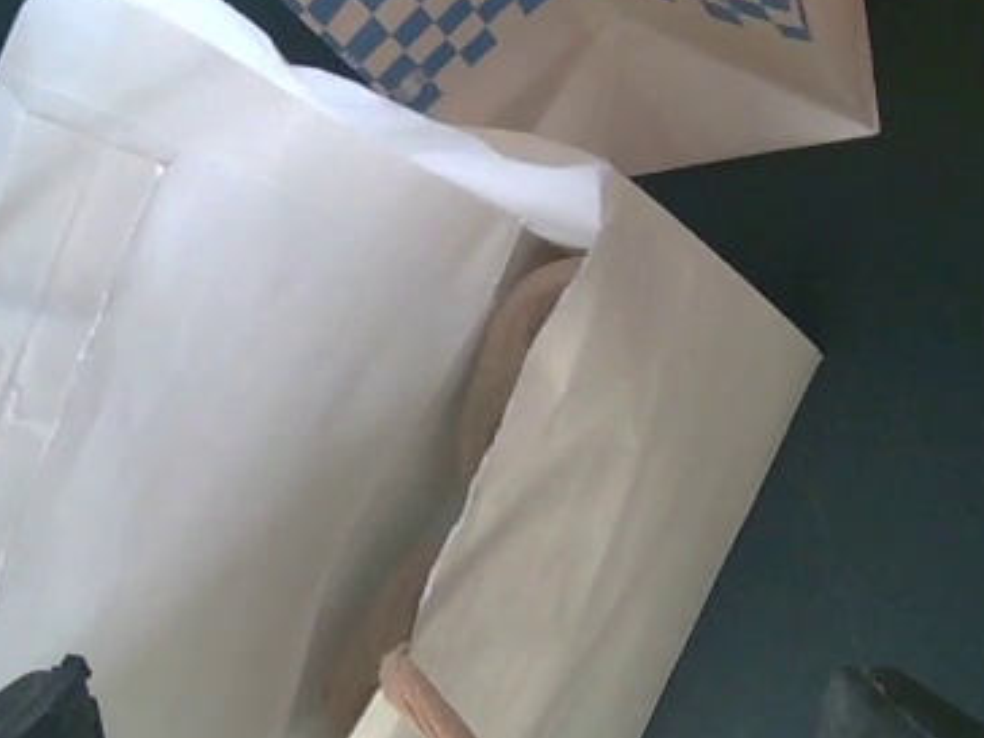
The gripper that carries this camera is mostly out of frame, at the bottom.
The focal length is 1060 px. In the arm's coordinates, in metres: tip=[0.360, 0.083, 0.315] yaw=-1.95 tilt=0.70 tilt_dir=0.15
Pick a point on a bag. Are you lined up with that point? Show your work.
Bag: at (198, 460)
Spot straight below the gripper: (794, 551)
Gap right in the picture ≈ -0.137 m
Gap up in the picture ≈ 0.030 m
Picture right, in the arm's axes = (cos(yaw), sin(yaw)) = (cos(-1.95), sin(-1.95)) = (-0.370, -0.929)
Picture up, in the arm's axes = (-sin(yaw), cos(yaw)) = (0.929, -0.370)
Move = gap right * picture right + gap up * picture up = -0.137 * (-0.370, -0.929) + 0.030 * (0.929, -0.370) = (0.079, 0.116) m
Goal = tip + move = (0.360, 0.083) + (0.079, 0.116) = (0.439, 0.199) m
Distance to move = sqrt(0.079^2 + 0.116^2) = 0.140 m
Lined up (within 0.02 m)? 0.140 >= 0.02, so no
